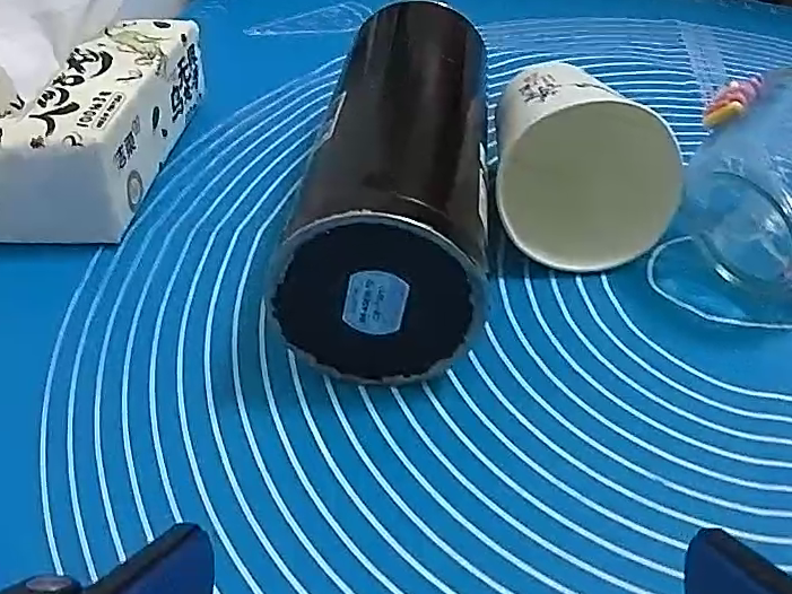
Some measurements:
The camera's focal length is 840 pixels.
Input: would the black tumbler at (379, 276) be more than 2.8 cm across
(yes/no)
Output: yes
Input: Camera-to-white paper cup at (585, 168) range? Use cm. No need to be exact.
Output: 30 cm from the camera.
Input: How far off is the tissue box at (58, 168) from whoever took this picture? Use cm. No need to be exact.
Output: The depth is 31 cm.
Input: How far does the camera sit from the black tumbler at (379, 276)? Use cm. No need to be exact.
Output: That's 25 cm.
